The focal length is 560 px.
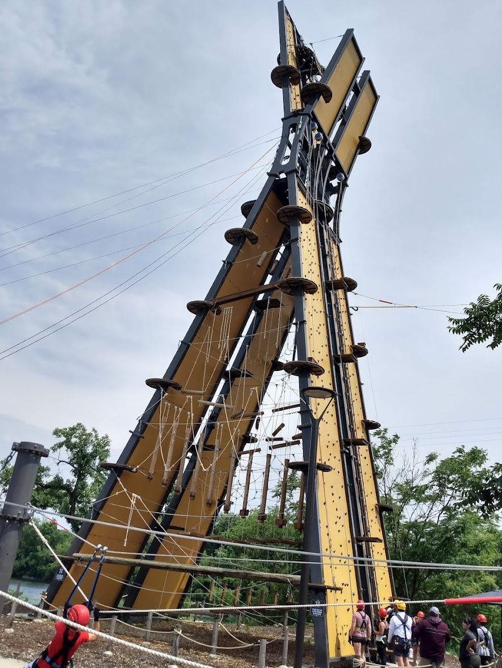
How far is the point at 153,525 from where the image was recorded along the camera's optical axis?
14959 mm

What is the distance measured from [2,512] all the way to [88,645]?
6940 millimetres

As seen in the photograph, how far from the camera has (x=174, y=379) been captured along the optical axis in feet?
50.2

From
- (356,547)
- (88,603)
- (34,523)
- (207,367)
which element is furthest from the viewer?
(207,367)

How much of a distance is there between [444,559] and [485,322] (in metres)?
17.0

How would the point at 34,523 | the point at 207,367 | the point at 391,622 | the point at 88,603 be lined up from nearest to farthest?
1. the point at 34,523
2. the point at 88,603
3. the point at 391,622
4. the point at 207,367

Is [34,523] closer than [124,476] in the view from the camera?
Yes

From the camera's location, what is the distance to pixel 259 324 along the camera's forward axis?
17.1 meters

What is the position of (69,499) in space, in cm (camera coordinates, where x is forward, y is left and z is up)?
(3680, 1208, -1107)

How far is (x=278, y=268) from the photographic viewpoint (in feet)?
56.4

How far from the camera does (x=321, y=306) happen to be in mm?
15073

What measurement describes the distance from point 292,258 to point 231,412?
15.6 feet

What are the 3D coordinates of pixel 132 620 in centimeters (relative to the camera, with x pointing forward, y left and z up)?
(1444, 311, -753)

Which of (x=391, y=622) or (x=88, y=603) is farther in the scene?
(x=391, y=622)

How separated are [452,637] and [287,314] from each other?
54.7 ft

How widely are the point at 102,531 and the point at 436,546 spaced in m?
14.3

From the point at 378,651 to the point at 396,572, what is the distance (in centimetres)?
1277

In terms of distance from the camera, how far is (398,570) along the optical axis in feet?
77.6

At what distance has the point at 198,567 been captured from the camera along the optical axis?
11.5m

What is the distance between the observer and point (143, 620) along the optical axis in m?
14.5

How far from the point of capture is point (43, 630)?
1121 cm

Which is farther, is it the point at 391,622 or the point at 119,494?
the point at 119,494

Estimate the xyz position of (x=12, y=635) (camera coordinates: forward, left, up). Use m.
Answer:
(10.00, 4.34, -5.50)
